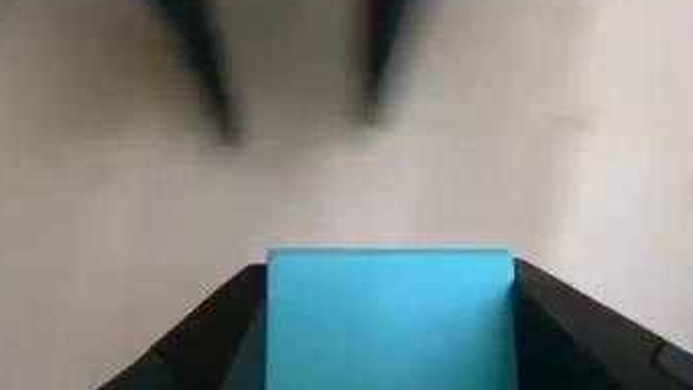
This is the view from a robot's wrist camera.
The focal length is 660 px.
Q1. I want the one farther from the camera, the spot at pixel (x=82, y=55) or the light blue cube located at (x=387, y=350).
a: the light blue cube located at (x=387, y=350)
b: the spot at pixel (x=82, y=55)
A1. b

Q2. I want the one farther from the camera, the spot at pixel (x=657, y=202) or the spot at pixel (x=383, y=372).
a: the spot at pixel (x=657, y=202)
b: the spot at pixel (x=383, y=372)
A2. a

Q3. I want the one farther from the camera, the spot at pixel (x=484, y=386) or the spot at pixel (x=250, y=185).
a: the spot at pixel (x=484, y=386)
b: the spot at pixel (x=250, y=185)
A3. b

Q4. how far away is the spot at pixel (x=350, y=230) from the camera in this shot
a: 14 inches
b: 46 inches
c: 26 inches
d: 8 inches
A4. d

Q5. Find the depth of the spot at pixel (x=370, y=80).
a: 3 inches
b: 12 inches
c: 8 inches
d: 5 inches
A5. c

